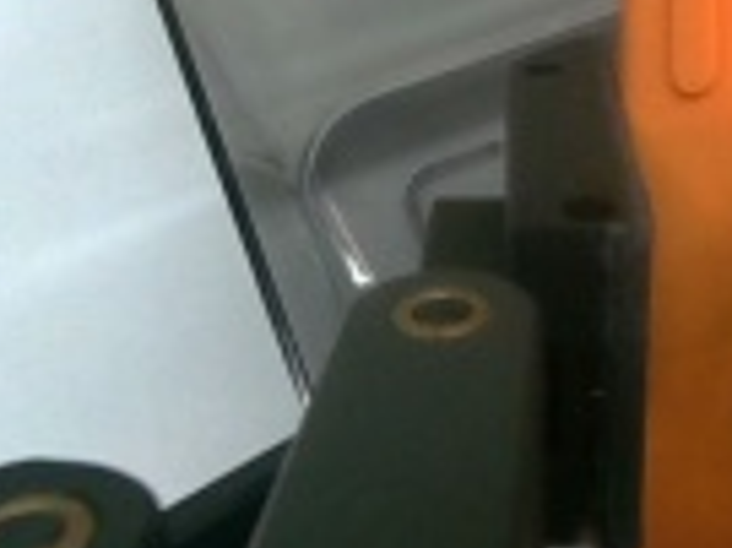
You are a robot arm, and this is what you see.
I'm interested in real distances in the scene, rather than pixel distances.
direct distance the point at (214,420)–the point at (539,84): 0.140 meters.
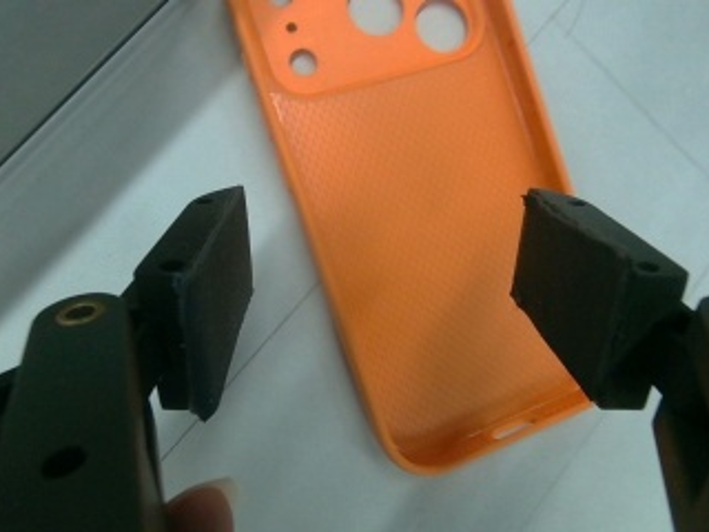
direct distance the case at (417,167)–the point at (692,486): 0.097 meters.
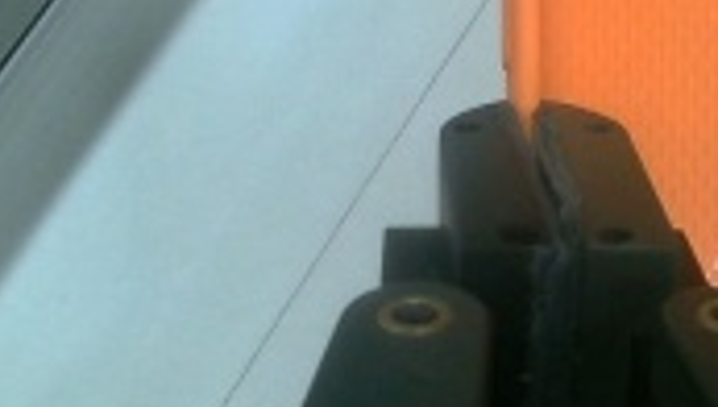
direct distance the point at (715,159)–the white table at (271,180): 0.110 meters.
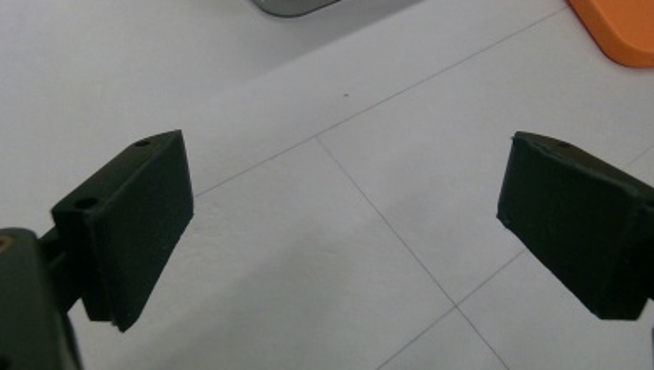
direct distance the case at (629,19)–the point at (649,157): 0.104 meters.
